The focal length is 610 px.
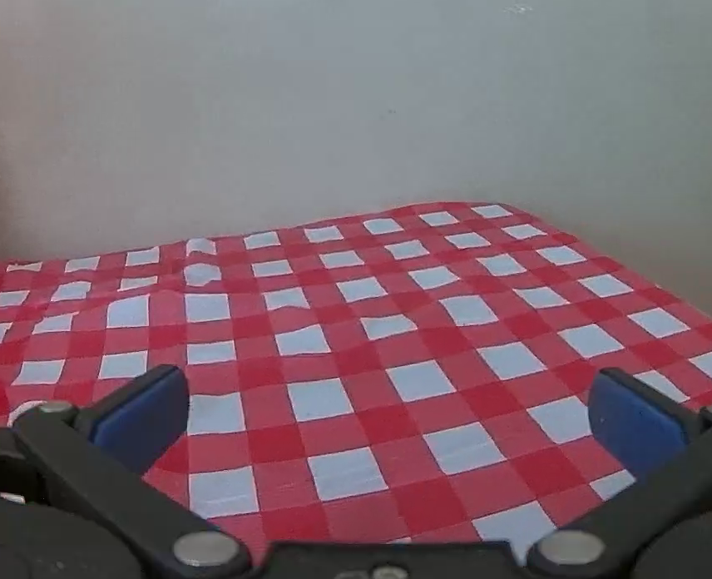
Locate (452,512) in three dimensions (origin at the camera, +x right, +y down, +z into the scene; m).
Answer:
(0.038, 0.091, 0.240)

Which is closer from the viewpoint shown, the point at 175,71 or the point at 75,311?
the point at 75,311

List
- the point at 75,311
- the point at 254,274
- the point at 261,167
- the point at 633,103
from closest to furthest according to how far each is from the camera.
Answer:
the point at 75,311 < the point at 254,274 < the point at 261,167 < the point at 633,103

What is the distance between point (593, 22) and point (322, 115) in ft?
1.011

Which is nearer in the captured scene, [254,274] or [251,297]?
[251,297]

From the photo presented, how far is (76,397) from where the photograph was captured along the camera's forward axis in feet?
1.046

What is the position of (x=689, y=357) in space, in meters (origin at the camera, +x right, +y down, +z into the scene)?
(0.192, 0.043, 0.323)

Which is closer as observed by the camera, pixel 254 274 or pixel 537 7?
pixel 254 274

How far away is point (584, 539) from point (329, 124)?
529 millimetres

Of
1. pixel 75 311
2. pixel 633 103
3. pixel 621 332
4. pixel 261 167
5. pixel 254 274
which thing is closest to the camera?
pixel 621 332

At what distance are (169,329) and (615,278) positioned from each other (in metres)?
0.317

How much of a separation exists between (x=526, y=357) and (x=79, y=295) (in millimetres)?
325

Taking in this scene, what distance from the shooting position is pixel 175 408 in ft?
0.411

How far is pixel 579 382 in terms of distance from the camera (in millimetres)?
315

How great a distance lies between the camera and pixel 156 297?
0.416 metres

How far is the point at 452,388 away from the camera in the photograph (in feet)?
1.060

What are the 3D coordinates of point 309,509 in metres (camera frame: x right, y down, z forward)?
(-0.020, 0.092, 0.247)

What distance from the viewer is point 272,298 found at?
0.431 m

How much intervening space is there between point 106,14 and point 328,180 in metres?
0.256

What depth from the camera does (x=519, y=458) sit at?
266 millimetres

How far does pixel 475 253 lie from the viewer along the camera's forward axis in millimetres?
487

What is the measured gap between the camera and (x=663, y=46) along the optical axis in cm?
60.8

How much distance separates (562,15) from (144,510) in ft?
2.072
